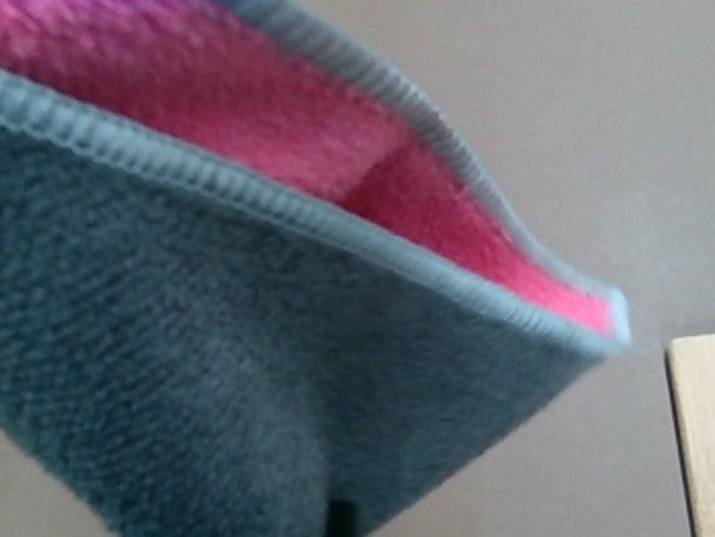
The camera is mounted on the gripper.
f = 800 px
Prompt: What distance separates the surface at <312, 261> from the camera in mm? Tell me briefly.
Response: Depth: 122 mm.

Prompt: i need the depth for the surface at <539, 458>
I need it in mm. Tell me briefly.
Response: Its depth is about 505 mm.

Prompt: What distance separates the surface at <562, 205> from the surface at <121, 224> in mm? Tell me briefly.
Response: Roughly 480 mm in a straight line.

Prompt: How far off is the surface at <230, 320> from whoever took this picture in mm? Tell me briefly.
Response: Roughly 118 mm from the viewpoint.

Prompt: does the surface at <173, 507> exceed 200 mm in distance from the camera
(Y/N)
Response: N

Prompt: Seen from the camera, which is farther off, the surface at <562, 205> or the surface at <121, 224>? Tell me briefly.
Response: Looks like the surface at <562, 205>.

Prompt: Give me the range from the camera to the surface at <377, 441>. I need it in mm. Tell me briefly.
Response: Looks like 157 mm.

